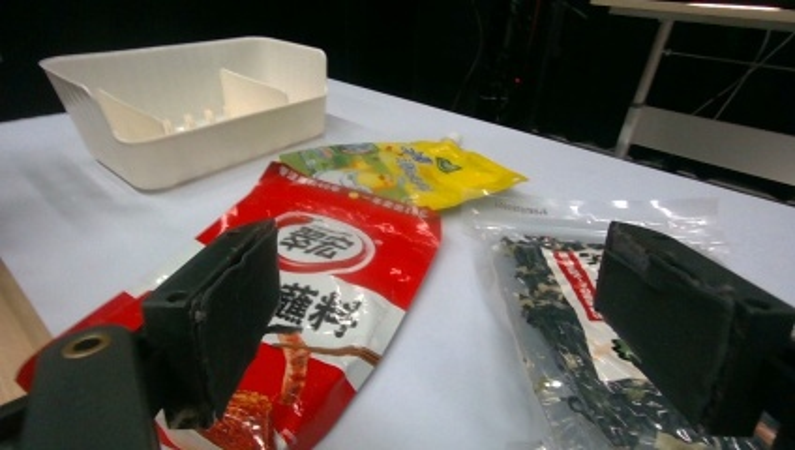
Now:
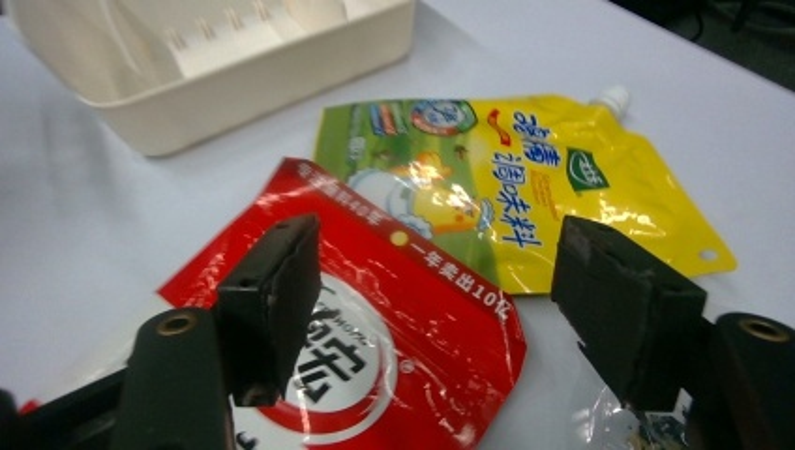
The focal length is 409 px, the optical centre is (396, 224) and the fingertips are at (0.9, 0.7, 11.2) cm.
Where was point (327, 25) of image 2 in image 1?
[276, 106]
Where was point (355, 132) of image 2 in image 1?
[307, 158]
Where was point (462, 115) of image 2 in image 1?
[370, 147]
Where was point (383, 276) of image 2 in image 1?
[349, 210]
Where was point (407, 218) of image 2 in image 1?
[355, 186]
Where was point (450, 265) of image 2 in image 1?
[388, 202]
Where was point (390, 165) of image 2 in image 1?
[336, 167]
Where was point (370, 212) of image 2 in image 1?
[331, 186]
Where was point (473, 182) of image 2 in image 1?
[388, 169]
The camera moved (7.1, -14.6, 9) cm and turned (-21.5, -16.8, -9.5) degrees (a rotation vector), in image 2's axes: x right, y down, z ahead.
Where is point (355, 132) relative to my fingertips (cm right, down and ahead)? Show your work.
In image 1: (307, 158)
Lens distortion: small
With the camera's turn undone = (307, 158) rotated by (21.5, 16.8, 9.5) degrees = (453, -22)
Shift in y = -22 - 132 = -154 px
Pixels from centre = -22 - 224 = -246 px
Depth = (focal length × move down - pixels from centre × move ahead) / shift = (409 × (-14.6) - (-246) × 9) / (-154) = (-5971.4 - (-2214)) / (-154) = -3757.4 / (-154) = 24.4 cm
Right of the camera = (x - centre x) × depth / focal length = (355 - 396) × 24.4 / 409 = -2.4 cm
Down from the camera = (y - centre y) × depth / focal length = (132 - 224) × 24.4 / 409 = -5.5 cm
Offset = (right, down, depth) - fingertips = (-2.4, -5.5, 24.4) - (0.9, 0.7, 11.2) = (-3.3, -6.2, 13.2) cm
If I closed now, would that point be between the fingertips? no
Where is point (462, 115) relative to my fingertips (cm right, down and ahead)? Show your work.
In image 1: (370, 147)
Lens distortion: small
With the camera's turn undone = (370, 147) rotated by (21.5, 16.8, 9.5) degrees = (529, -32)
Shift in y = -32 - 115 = -147 px
Pixels from centre = -32 - 224 = -256 px
Depth = (focal length × move down - pixels from centre × move ahead) / shift = (409 × (-14.6) - (-256) × 9) / (-147) = (-5971.4 - (-2304)) / (-147) = -3667.4 / (-147) = 24.9 cm
Right of the camera = (x - centre x) × depth / focal length = (462 - 396) × 24.9 / 409 = 4.0 cm
Down from the camera = (y - centre y) × depth / focal length = (115 - 224) × 24.9 / 409 = -6.6 cm
Offset = (right, down, depth) - fingertips = (4.0, -6.6, 24.9) - (0.9, 0.7, 11.2) = (3.1, -7.3, 13.7) cm
If I closed now, would that point be between the fingertips? no
